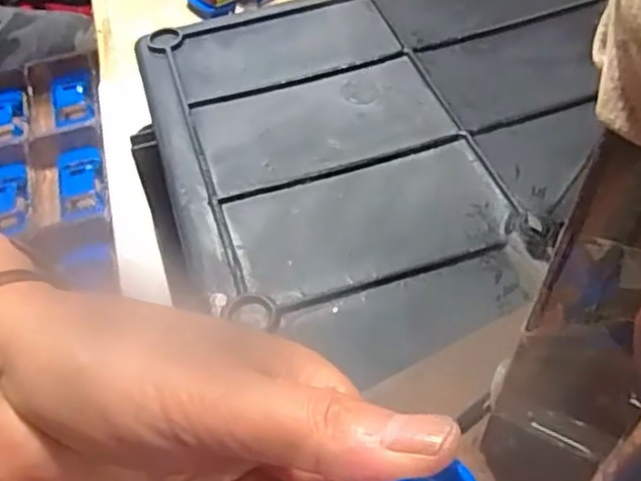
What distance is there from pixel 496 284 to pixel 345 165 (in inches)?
3.47

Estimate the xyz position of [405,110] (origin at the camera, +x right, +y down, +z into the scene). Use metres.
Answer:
(0.043, -0.065, 0.333)

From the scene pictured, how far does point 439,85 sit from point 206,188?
0.131 m

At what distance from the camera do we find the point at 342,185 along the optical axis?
0.305 meters

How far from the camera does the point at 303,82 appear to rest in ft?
1.152

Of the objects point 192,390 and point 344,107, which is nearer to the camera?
point 192,390

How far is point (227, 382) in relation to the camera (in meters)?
0.150

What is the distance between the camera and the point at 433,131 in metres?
0.321

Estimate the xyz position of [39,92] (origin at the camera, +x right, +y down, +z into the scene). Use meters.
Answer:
(-0.357, -0.190, 0.875)

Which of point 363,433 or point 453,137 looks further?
point 453,137

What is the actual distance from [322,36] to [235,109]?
7.1 centimetres

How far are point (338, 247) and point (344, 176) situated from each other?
0.042m

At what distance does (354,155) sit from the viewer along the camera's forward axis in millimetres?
314

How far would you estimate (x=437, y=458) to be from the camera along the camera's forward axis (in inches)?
5.28

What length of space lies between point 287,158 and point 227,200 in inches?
1.43

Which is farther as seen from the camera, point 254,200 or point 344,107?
point 344,107

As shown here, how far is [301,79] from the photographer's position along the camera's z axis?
0.353 m

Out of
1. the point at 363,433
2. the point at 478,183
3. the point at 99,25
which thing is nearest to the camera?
the point at 363,433

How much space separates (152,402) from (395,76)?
0.795 ft

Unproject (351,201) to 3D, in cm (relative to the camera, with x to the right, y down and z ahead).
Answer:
(1.4, -1.8, 30.0)

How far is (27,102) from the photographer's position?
2.836ft

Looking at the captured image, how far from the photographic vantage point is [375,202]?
299mm

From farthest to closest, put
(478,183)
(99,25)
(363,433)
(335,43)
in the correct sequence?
(99,25) → (335,43) → (478,183) → (363,433)
